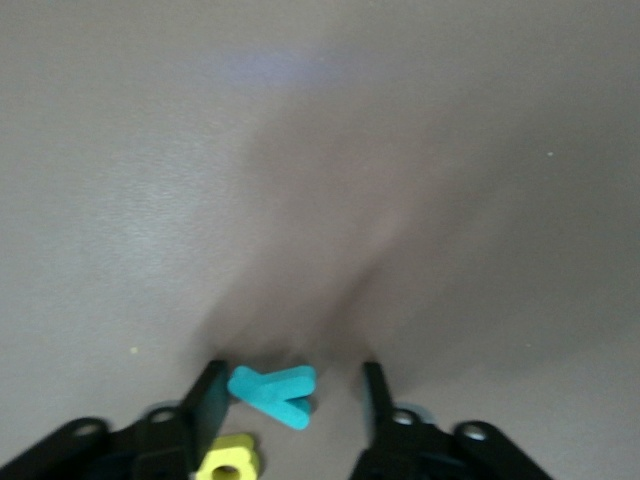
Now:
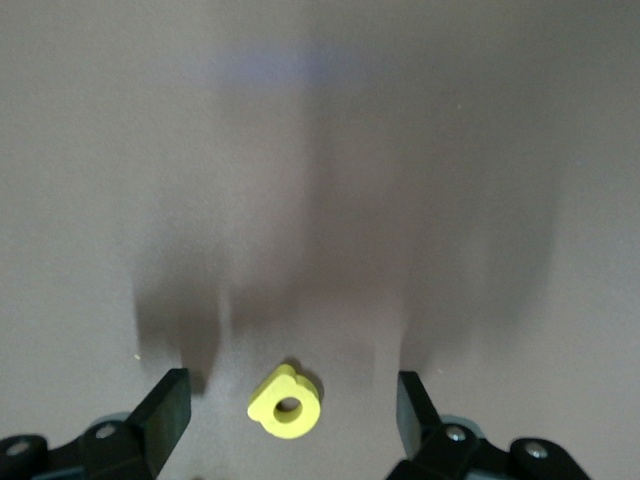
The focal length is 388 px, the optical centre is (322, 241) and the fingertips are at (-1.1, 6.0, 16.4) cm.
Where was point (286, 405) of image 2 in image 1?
[227, 469]
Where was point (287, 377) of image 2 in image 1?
[242, 450]
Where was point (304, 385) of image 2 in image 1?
[251, 461]
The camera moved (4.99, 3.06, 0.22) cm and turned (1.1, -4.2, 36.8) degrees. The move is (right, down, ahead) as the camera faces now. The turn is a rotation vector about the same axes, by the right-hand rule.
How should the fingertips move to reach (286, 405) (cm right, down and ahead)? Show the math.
Same point in image 1: (227, 469)
Lens distortion: small
Corrected for the turn = (227, 469) rotated by (-1.1, 4.2, -36.8) degrees = (412, 481)
Disparity in x = 412 - 286 = 126 px
Pixels from centre = 412 - 322 = 90 px
Depth = (focal length × move right - pixels from centre × move ahead) / disparity = (388 × 4.99 - 90 × 0.22) / 126 = (1936.12 - 19.8) / 126 = 1916.32 / 126 = 15.2 cm
Right of the camera = (x - centre x) × depth / focal length = (286 - 322) × 15.2 / 388 = -1.4 cm
Down from the camera = (y - centre y) × depth / focal length = (405 - 241) × 15.2 / 388 = 6.4 cm
Offset = (right, down, depth) - fingertips = (-1.4, 6.4, 15.2) - (-1.1, 6.0, 16.4) = (-0.3, 0.4, -1.2) cm
If I closed now, would that point be between the fingertips? yes
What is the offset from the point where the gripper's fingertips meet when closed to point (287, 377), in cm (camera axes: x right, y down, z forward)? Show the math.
Same point in image 1: (242, 450)
Lens distortion: small
Corrected for the turn = (242, 450) rotated by (-1.1, 4.2, -36.8) degrees = (413, 457)
Disparity in x = 413 - 287 = 126 px
Pixels from centre = 413 - 322 = 91 px
Depth = (focal length × move right - pixels from centre × move ahead) / disparity = (388 × 4.99 - 91 × 0.22) / 126 = (1936.12 - 20.02) / 126 = 1916.1 / 126 = 15.2 cm
Right of the camera = (x - centre x) × depth / focal length = (287 - 322) × 15.2 / 388 = -1.4 cm
Down from the camera = (y - centre y) × depth / focal length = (377 - 241) × 15.2 / 388 = 5.3 cm
Offset = (right, down, depth) - fingertips = (-1.4, 5.3, 15.2) - (-1.1, 6.0, 16.4) = (-0.3, -0.7, -1.2) cm
If I closed now, would that point be between the fingertips? yes
